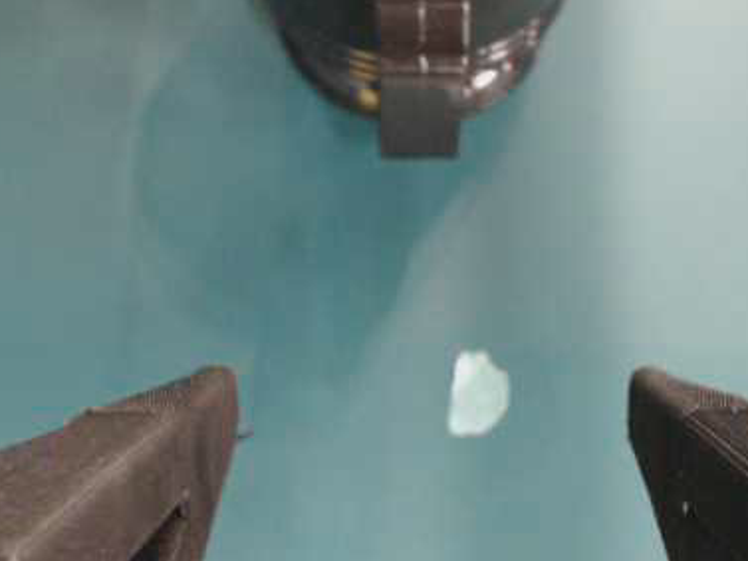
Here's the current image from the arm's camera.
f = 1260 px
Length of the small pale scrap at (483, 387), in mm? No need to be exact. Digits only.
18

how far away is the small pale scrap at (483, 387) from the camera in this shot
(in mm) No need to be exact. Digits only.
266

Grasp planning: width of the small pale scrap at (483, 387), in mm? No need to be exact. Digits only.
12

